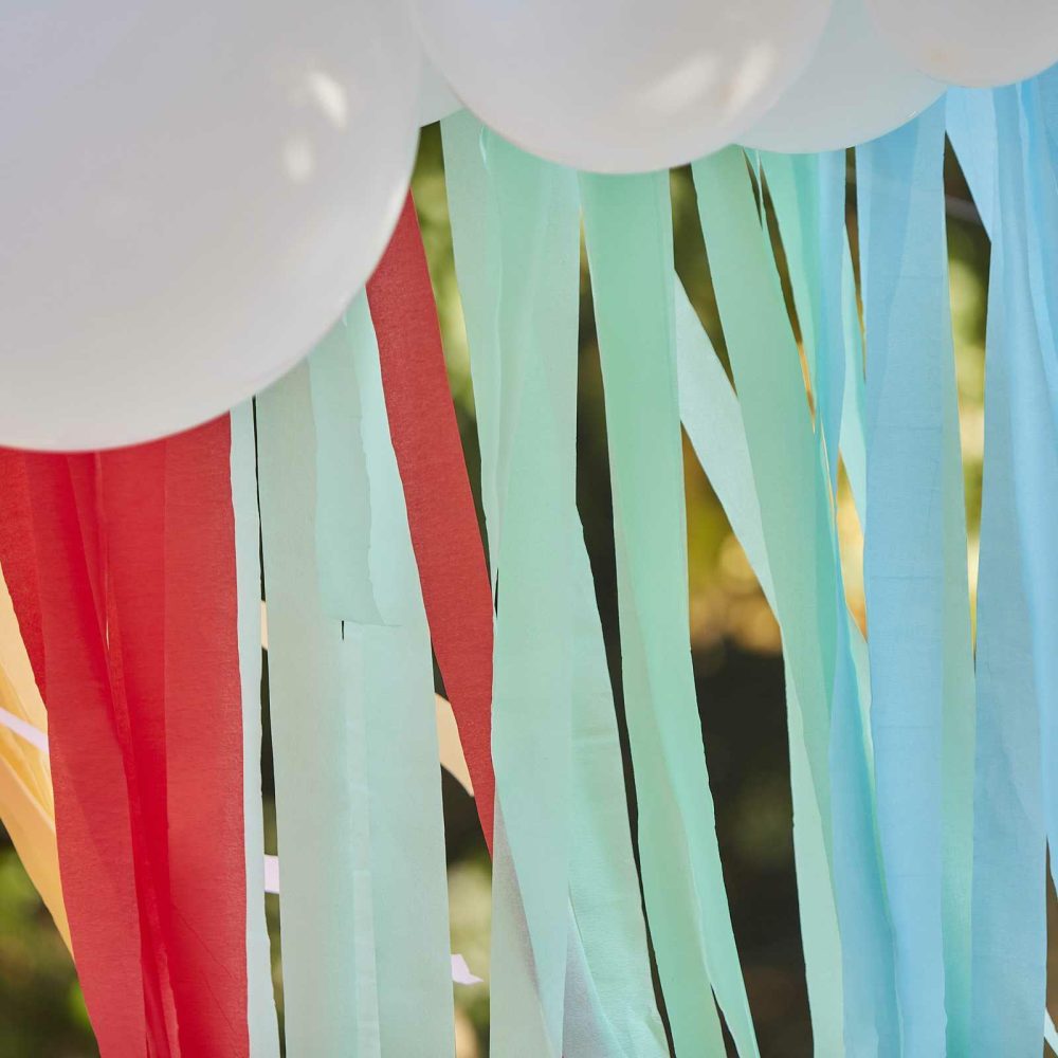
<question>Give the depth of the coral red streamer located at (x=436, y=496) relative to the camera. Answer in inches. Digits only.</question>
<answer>44.5</answer>
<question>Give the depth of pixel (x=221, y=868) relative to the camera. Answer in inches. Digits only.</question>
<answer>44.2</answer>
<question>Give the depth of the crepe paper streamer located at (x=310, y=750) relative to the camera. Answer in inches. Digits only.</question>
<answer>44.4</answer>
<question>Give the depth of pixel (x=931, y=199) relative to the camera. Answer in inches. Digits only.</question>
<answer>45.5</answer>
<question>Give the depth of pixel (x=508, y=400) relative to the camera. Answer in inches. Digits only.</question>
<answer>44.2</answer>
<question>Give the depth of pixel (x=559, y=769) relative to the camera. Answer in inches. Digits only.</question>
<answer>43.2</answer>
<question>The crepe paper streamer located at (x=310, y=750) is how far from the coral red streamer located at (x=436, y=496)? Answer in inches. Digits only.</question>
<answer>6.3</answer>
